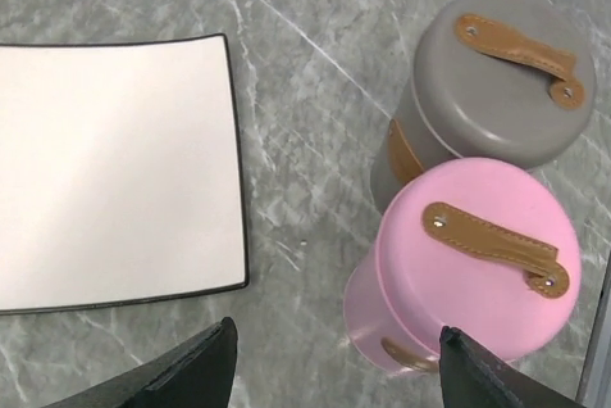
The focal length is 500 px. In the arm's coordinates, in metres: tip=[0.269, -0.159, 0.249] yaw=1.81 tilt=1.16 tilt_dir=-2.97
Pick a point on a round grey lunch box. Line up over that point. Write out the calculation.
Round grey lunch box: at (500, 87)
Where the gripper would land: (308, 384)
Error right in the picture ≈ 0.094 m
Error up in the picture ≈ 0.150 m
Picture right, in the arm's axes = (cos(yaw), sin(yaw)) = (cos(1.81), sin(1.81)) = (-0.237, 0.972)
Picture up, in the arm's axes = (-sin(yaw), cos(yaw)) = (-0.972, -0.237)
Move = error right · picture right + error up · picture up = 0.094 · (-0.237, 0.972) + 0.150 · (-0.972, -0.237) = (-0.168, 0.056) m
Goal = tip + move = (0.269, -0.159) + (-0.168, 0.056) = (0.101, -0.103) m
Length of the move = √((-0.168)² + 0.056²) = 0.177 m
Already lined up (within 0.02 m)? 0.177 ≥ 0.02, so no
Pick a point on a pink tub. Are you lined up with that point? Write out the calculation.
Pink tub: at (477, 254)
Where the gripper would land: (308, 384)
Error right in the picture ≈ 0.073 m
Error up in the picture ≈ 0.052 m
Picture right, in the arm's axes = (cos(yaw), sin(yaw)) = (cos(1.81), sin(1.81)) = (-0.237, 0.972)
Picture up, in the arm's axes = (-sin(yaw), cos(yaw)) = (-0.972, -0.237)
Move = error right · picture right + error up · picture up = 0.073 · (-0.237, 0.972) + 0.052 · (-0.972, -0.237) = (-0.068, 0.059) m
Goal = tip + move = (0.269, -0.159) + (-0.068, 0.059) = (0.201, -0.100) m
Length of the move = √((-0.068)² + 0.059²) = 0.090 m
Lined up (within 0.02 m)? 0.090 ≥ 0.02, so no
